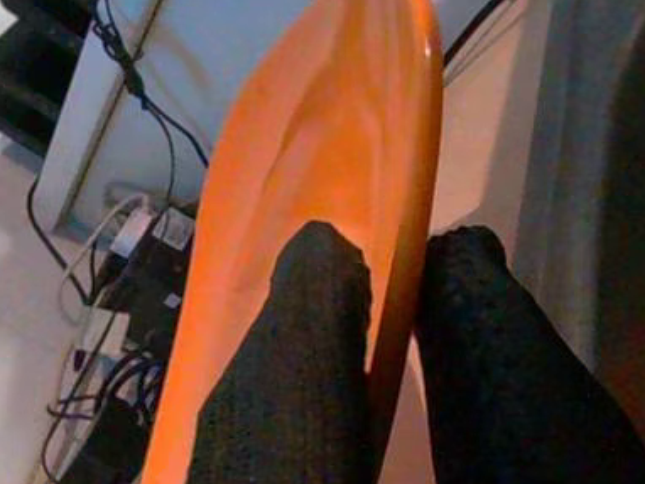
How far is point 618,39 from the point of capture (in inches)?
10.95

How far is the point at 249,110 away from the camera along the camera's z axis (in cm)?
24.5

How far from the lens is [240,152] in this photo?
0.816 ft

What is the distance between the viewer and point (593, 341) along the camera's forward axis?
19.9cm

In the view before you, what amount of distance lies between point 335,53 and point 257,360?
0.422 feet

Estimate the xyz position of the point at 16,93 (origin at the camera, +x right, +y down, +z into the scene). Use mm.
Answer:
(-323, -156, 706)

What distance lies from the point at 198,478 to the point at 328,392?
1.4cm

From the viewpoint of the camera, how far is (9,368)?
75.2cm

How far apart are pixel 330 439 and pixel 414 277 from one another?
30 millimetres

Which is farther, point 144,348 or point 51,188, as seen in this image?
point 51,188

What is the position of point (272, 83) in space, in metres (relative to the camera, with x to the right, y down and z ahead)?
(-0.017, -0.054, 0.227)

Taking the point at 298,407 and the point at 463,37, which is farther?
the point at 463,37

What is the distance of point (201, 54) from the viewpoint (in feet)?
1.798

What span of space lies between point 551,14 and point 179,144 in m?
0.400

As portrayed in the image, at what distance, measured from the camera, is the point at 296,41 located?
0.678 ft

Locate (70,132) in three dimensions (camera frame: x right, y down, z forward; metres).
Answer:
(-0.252, -0.110, 0.670)

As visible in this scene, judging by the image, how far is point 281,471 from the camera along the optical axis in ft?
0.194

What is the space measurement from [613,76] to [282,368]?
0.248m

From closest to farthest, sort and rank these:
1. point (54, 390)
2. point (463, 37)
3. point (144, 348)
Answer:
1. point (463, 37)
2. point (144, 348)
3. point (54, 390)

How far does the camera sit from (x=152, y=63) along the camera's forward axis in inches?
22.84

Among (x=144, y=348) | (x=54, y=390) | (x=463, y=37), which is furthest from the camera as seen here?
(x=54, y=390)
